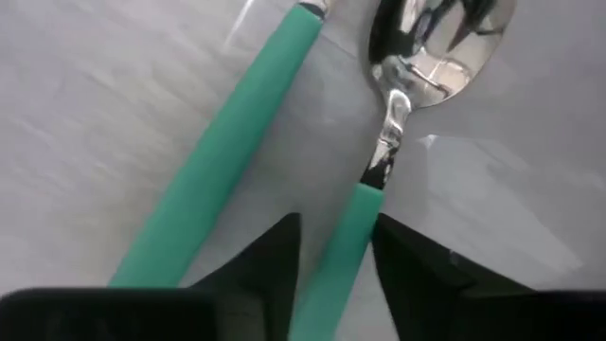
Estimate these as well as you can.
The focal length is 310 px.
Measured from the camera, the spot at pixel (237, 59) is 8.4 centimeters away.
The camera depth at the spot at pixel (151, 181) is 8.9 centimeters.
The spot at pixel (145, 54) appears at a camera distance of 8.0 centimeters.
The camera sees the spot at pixel (177, 133) at a depth of 8.7 centimeters.
The spot at pixel (376, 134) and the spot at pixel (237, 59) sit about 4.6 centimeters from each other.
